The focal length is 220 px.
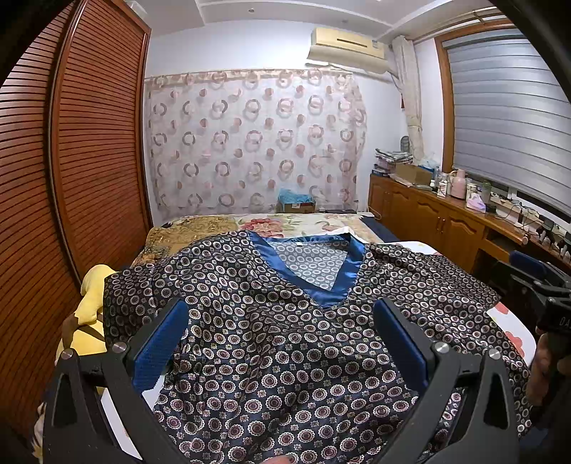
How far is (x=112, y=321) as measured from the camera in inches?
9.48

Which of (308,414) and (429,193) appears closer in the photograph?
(308,414)

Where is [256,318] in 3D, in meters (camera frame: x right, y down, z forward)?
(-0.033, 0.105, 0.285)

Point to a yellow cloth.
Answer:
[89, 307]

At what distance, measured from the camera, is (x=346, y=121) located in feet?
6.57

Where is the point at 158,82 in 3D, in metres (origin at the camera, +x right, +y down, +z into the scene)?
(-1.237, -1.614, 1.560)

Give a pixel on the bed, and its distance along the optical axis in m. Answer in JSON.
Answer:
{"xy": [303, 223], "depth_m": 1.458}

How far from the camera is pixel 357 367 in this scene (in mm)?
208

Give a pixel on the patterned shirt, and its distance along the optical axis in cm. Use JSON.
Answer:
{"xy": [286, 357], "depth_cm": 21.0}

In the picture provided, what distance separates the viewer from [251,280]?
0.35 metres

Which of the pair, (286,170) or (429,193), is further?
(286,170)

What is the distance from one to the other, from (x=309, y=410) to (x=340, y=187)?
232.0 cm

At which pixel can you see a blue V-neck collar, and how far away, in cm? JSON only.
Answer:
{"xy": [314, 286], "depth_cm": 37.2}

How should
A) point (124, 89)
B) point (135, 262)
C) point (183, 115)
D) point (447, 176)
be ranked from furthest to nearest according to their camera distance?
point (183, 115) > point (447, 176) > point (124, 89) > point (135, 262)

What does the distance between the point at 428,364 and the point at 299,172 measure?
7.426 ft

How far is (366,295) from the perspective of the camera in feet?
1.12

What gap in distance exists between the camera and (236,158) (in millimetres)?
2042

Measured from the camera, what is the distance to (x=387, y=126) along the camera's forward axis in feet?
6.79

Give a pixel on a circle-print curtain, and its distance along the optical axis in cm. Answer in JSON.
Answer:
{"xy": [250, 143], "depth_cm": 200.8}

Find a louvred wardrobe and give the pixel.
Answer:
(71, 161)

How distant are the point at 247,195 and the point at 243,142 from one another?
55.0 cm

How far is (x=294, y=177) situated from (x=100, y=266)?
78.56 inches

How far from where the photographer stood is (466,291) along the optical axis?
0.32 meters
